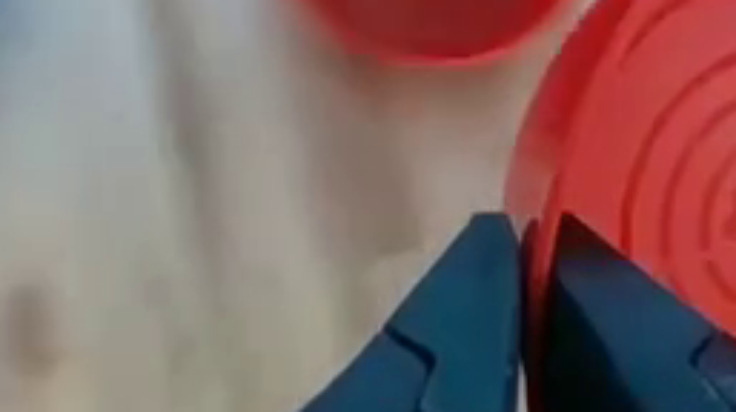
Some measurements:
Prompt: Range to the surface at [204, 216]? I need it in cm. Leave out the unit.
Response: 35.6

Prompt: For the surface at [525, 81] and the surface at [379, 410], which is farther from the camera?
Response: surface at [525, 81]

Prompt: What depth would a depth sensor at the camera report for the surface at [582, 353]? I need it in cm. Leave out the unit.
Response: 7.9

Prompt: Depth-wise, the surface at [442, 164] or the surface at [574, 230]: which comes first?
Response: surface at [574, 230]

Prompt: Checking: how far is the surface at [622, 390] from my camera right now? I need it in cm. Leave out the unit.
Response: 6.9

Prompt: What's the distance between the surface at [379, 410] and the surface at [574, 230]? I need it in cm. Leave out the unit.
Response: 4.0

